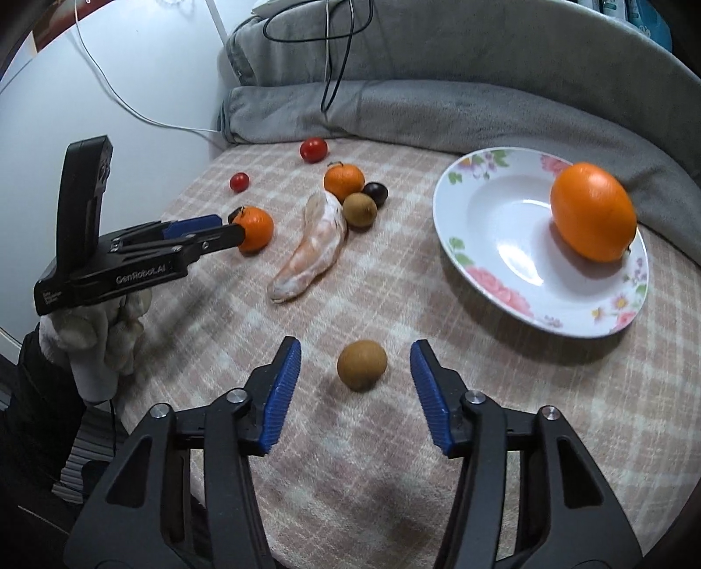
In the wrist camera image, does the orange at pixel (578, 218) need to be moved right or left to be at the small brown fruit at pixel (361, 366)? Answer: left
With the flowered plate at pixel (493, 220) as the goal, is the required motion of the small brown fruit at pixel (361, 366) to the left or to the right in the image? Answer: right
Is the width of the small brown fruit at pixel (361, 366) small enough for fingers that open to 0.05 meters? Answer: yep
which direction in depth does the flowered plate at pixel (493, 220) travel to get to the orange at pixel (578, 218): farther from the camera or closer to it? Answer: closer
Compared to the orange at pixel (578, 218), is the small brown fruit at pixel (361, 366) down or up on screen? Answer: down
